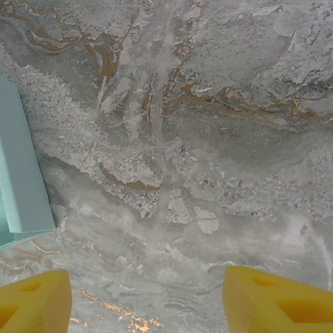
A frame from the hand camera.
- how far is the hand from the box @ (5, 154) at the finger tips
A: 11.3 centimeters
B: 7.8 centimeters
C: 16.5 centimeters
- A
